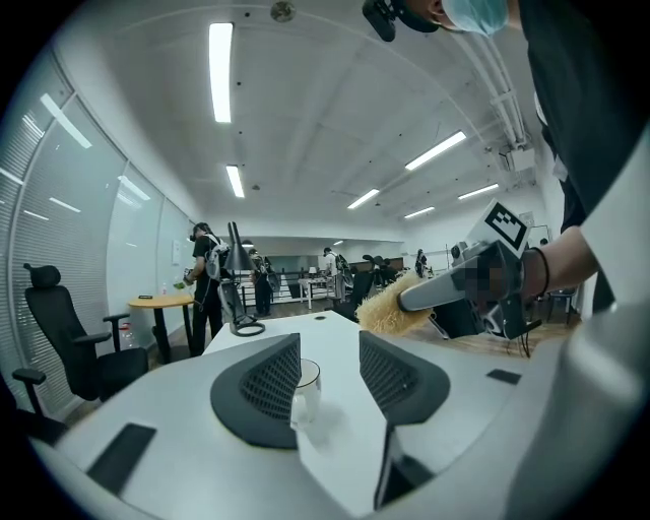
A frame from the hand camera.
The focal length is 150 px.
I want to know how far pixel (468, 222) is from the camera. Round it.
Roughly 4.3 m from the viewpoint.
Could you estimate how far the cup is from the camera? Round it.
Roughly 0.2 m.
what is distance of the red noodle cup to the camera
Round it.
I don't see a red noodle cup.
Now find how far pixel (266, 190) is from the brush @ (391, 309). Round it.
Straight line: 5.2 m.
Which one is closer up, pixel (239, 181) or pixel (440, 187)?
Pixel (239, 181) is closest.
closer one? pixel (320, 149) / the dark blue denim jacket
I can't tell, because I don't see any dark blue denim jacket.
